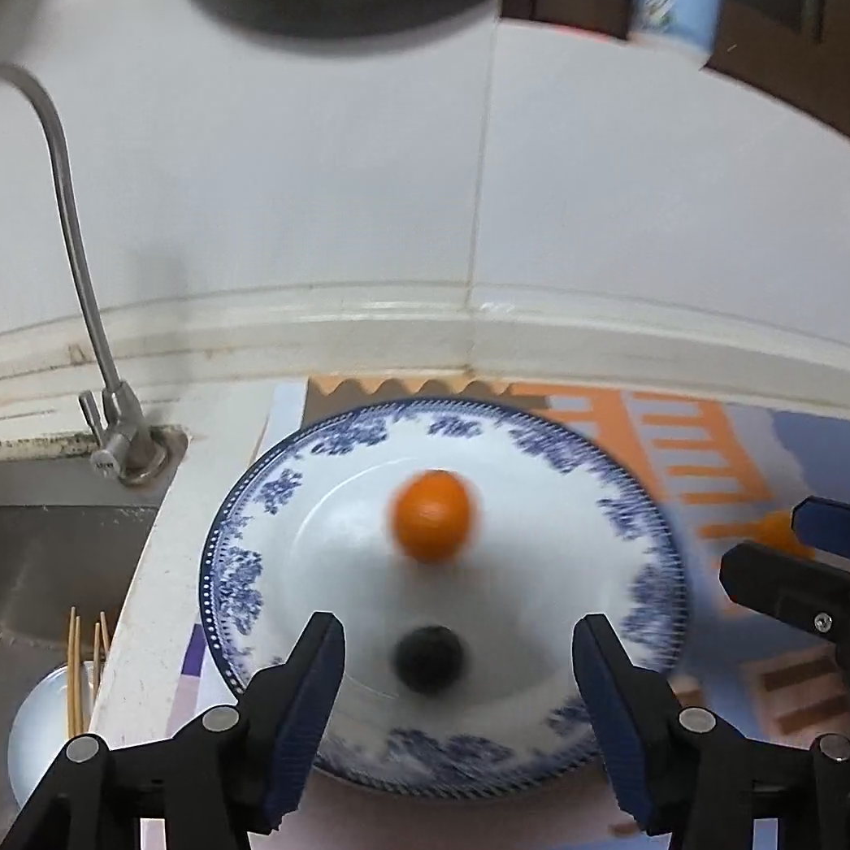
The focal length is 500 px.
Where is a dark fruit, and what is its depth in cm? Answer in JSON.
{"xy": [429, 658], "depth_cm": 16.7}
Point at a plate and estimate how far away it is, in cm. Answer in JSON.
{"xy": [659, 595], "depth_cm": 20.4}
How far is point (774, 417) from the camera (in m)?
0.34
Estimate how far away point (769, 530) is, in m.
0.23
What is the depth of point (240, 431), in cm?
28.3
